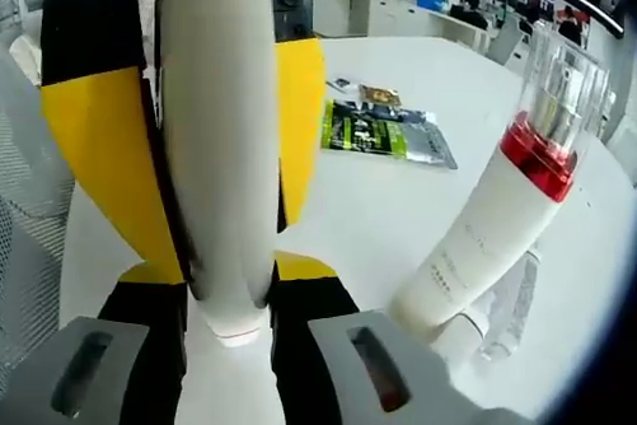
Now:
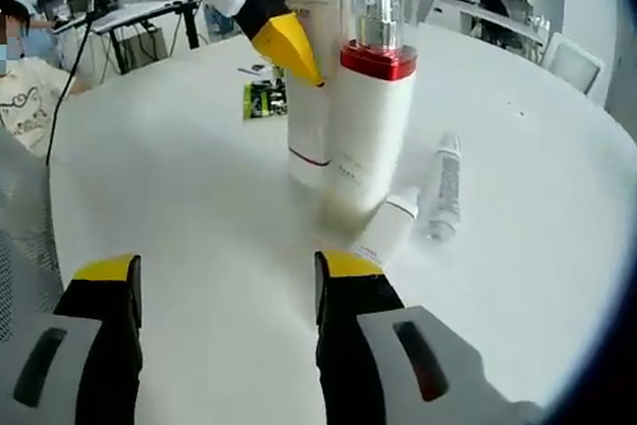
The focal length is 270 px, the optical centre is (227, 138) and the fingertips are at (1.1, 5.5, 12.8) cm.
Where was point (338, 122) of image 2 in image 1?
[461, 218]
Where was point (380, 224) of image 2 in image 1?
[452, 338]
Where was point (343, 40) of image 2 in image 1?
[518, 119]
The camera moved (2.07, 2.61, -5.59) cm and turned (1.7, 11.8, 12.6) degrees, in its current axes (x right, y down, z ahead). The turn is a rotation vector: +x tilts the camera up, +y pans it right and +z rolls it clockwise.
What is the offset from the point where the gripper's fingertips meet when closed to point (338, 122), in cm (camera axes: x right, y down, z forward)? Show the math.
Same point in image 1: (461, 218)
Lens distortion: too large to triangulate
Estimated depth ≈ 15.1 cm
Right of the camera ≈ 6.6 cm
Down from the camera ≈ -0.9 cm
From the fingertips = (right, down, depth) - fingertips = (6.6, -0.9, 15.1) - (1.1, 5.5, 12.8) = (5.5, -6.4, 2.3) cm
Is that point where the fingertips would close? no
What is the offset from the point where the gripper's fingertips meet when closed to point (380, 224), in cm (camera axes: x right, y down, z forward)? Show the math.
Same point in image 1: (452, 338)
Lens distortion: too large to triangulate
Estimated depth ≈ 14.7 cm
Right of the camera ≈ 9.9 cm
Down from the camera ≈ 5.6 cm
From the fingertips = (right, down, depth) - fingertips = (9.9, 5.6, 14.7) - (1.1, 5.5, 12.8) = (8.8, 0.1, 1.9) cm
Is that point where the fingertips would close? no
